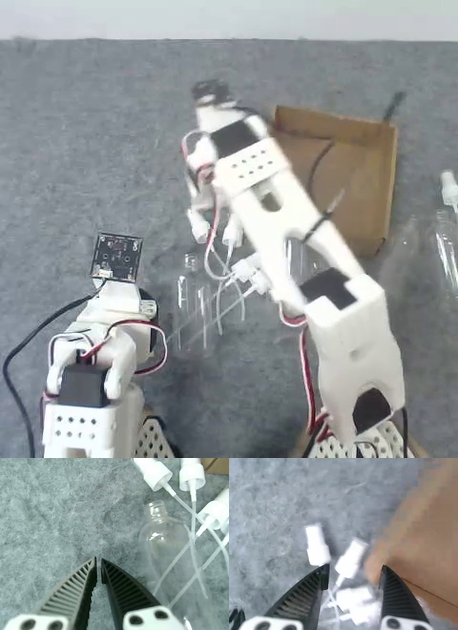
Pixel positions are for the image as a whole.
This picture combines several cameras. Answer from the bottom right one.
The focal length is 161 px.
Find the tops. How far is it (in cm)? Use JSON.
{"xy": [350, 560], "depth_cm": 18.6}
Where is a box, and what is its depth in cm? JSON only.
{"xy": [422, 537], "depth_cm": 18.6}
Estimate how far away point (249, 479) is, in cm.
17.2
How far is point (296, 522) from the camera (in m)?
0.18
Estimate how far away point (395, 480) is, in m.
0.17
